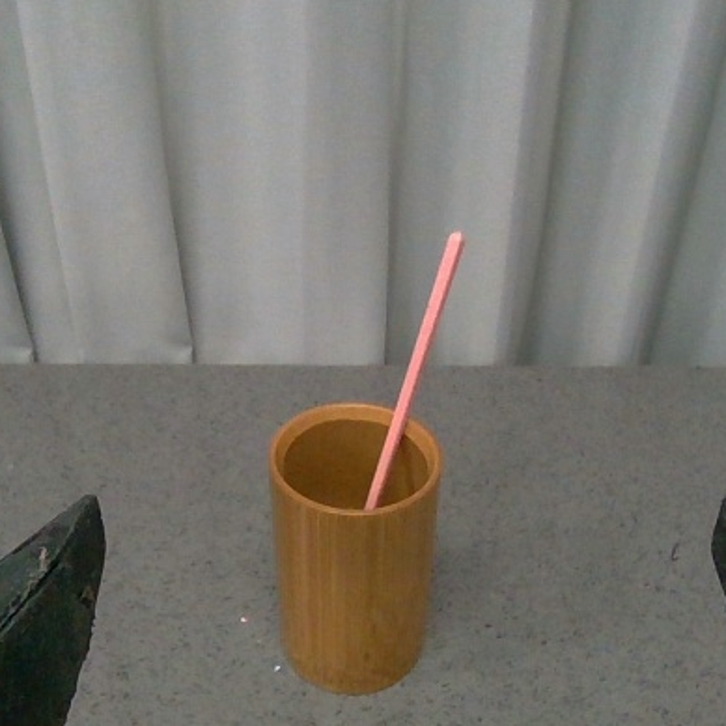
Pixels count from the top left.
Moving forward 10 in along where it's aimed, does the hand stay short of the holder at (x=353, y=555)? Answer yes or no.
No.
